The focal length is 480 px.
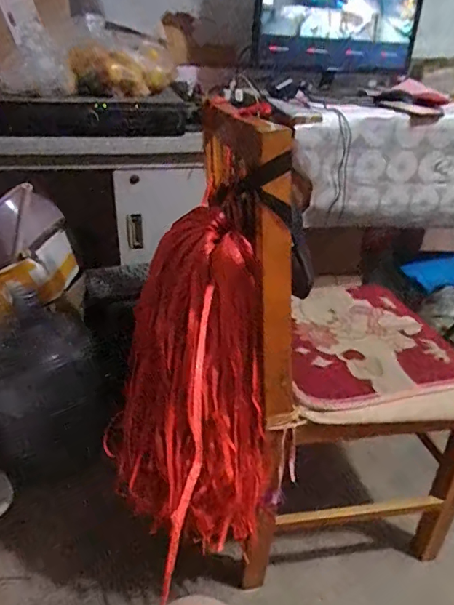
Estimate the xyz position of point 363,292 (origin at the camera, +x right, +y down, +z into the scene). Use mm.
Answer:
(299, -22, 1060)

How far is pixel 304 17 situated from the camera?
1298mm

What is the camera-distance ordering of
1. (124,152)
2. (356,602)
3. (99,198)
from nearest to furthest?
1. (356,602)
2. (124,152)
3. (99,198)

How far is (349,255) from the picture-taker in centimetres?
124.3

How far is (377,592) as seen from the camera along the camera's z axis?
949 mm

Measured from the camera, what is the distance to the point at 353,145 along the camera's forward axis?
1084 millimetres

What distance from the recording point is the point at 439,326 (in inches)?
69.26

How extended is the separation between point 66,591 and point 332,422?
0.62 meters

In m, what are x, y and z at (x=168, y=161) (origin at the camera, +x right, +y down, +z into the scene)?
(-0.153, -0.370, 1.264)

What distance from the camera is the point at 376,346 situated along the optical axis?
2.885ft

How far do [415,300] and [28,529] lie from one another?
4.627 ft

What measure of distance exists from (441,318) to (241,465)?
1.28 meters

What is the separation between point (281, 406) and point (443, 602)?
583mm

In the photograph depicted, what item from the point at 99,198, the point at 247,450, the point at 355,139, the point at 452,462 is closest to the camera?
the point at 247,450

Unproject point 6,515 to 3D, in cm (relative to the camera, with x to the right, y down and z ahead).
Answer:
(-44.7, 43.3, 98.2)

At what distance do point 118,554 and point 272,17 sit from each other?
1.33 m

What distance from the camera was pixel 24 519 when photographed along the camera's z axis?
0.99 meters

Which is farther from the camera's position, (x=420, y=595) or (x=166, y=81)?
(x=166, y=81)

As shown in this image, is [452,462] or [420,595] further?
[420,595]

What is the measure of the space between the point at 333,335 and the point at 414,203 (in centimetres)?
49.6

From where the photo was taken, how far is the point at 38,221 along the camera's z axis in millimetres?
1317

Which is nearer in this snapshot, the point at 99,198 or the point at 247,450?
the point at 247,450

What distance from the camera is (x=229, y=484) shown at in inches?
29.43
